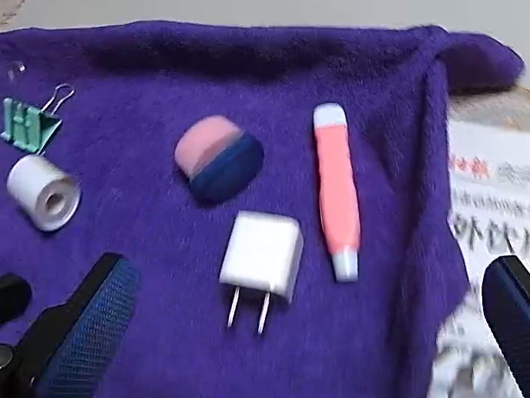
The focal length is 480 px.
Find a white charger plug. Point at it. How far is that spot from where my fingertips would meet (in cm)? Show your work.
Where the fingertips would meet: pixel (313, 263), depth ≈ 12.9 cm
White charger plug: pixel (263, 257), depth ≈ 17.2 cm
Ahead = object depth - fingertip depth = 17.2 - 12.9 = 4.3 cm
Right of the fingertips ≈ -1.8 cm
Down from the fingertips ≈ 1.0 cm
Straight-line distance = sqrt(ahead^2 + right^2 + down^2) = sqrt(4.3^2 + (-1.8)^2 + 1.0^2) = 4.8 cm
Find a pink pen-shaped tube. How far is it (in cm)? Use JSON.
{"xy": [336, 191], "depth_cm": 20.1}
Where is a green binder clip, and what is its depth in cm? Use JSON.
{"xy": [29, 123], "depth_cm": 24.4}
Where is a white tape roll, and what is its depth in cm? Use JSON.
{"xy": [43, 193], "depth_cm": 20.0}
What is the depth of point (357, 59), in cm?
23.1
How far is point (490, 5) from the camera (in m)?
0.288
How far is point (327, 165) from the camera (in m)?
0.209
